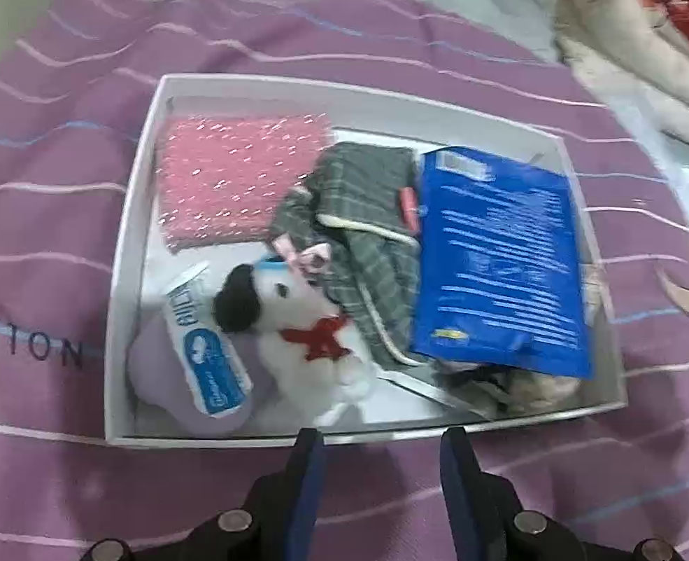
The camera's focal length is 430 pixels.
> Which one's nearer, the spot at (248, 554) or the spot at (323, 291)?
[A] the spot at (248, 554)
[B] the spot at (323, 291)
A
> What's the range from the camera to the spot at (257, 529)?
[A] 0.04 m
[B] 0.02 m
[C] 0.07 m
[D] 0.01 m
C
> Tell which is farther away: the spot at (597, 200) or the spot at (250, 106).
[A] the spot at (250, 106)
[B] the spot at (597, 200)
B
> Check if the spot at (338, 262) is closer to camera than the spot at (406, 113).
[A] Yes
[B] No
A
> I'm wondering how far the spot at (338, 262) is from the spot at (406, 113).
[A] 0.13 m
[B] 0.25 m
A
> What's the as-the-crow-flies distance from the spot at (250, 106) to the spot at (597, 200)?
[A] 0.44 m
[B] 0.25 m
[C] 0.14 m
B
